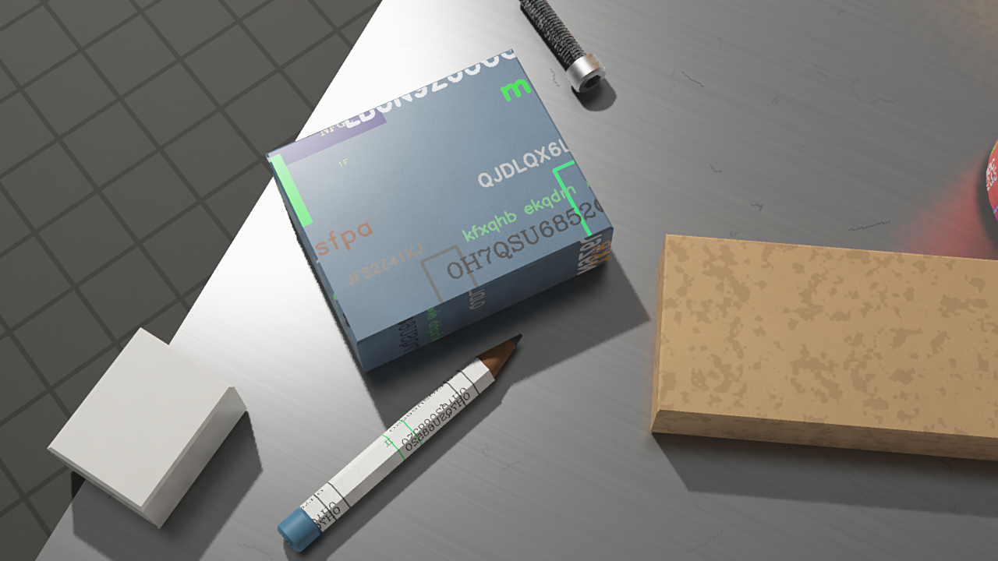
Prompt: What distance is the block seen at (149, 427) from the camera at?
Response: 41.7 cm

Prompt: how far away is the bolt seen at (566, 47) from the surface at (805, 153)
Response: 8.8 cm

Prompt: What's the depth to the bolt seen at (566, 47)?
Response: 48.1 cm

